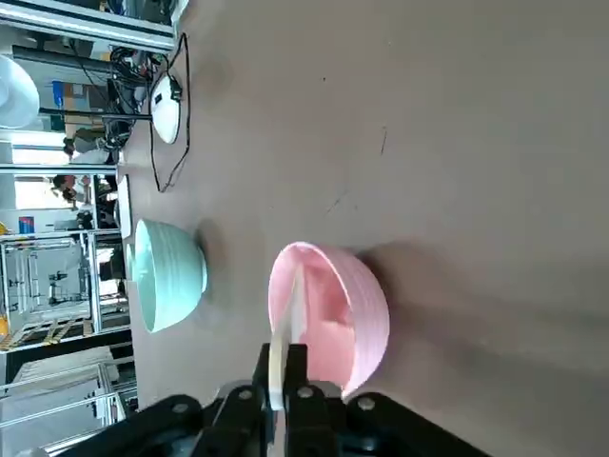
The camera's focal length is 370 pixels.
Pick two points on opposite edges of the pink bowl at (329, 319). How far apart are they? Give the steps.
Real size ~ 11.4 cm
Edges: (280, 252), (376, 368)
Apparent size = sqrt((376 - 280)**2 + (368 - 252)**2) = 151 px
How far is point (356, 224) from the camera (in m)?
0.307
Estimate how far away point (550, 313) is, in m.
0.185
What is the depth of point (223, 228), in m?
0.578
